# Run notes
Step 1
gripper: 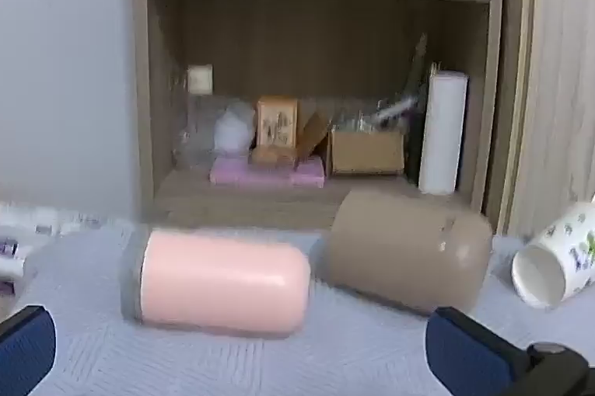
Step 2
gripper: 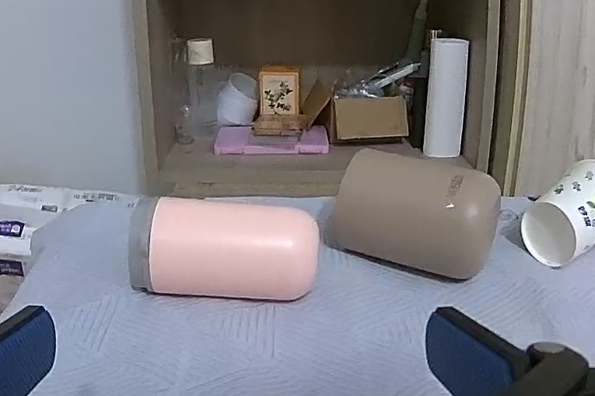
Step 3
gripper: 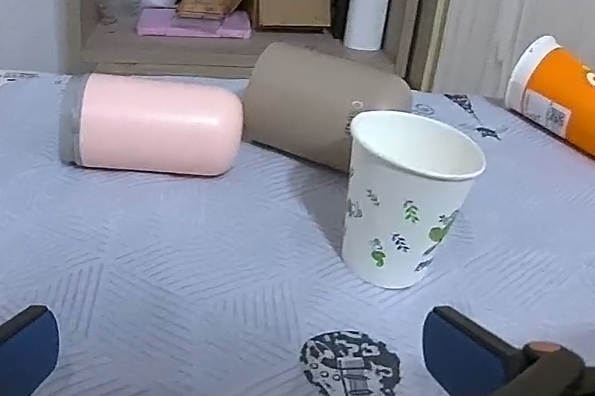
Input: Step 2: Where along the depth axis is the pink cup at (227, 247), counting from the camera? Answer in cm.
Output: Approximately 34.7cm.
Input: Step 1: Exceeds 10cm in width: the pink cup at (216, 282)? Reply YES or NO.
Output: NO
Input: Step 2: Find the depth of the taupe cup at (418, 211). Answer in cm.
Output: Depth: 36.2cm.
